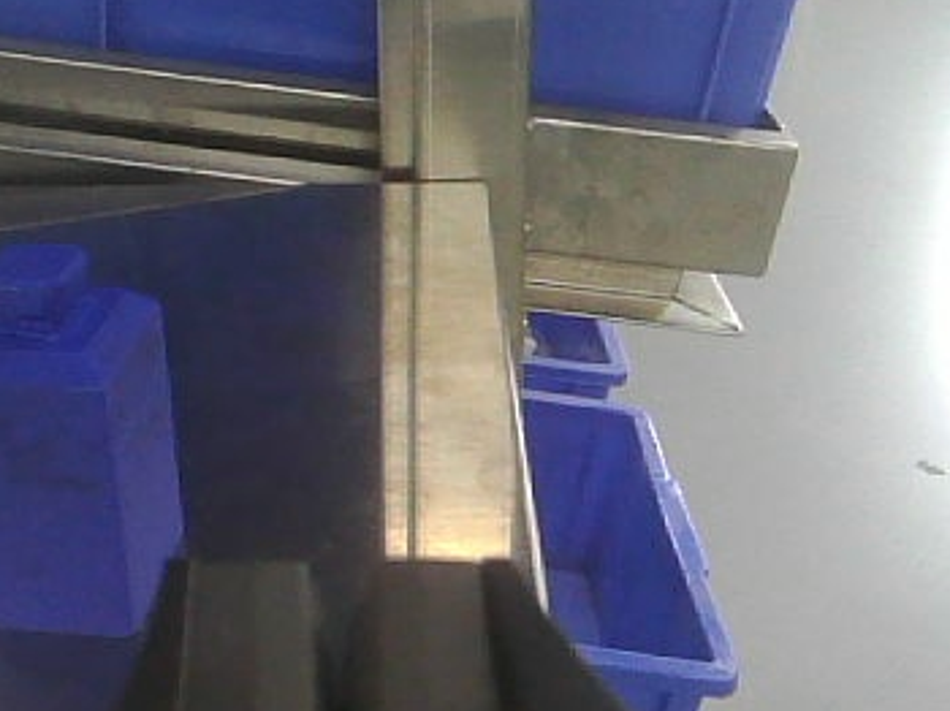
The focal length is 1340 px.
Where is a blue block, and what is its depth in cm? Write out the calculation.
Position in the image: (44, 400)
Edge pixels: (29, 245), (66, 631)
Size in the image = sqrt((66 - 29)**2 + (631 - 245)**2) = 388 px
Physical size ~ 9.3 cm
Depth = focal length * physical size / size in the image = 1340 * 9.3 / 388 = 32.1 cm
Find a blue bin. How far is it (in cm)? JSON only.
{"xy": [628, 576], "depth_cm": 116.4}
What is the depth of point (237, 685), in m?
0.095
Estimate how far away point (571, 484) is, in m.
1.270
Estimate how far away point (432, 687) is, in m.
0.097
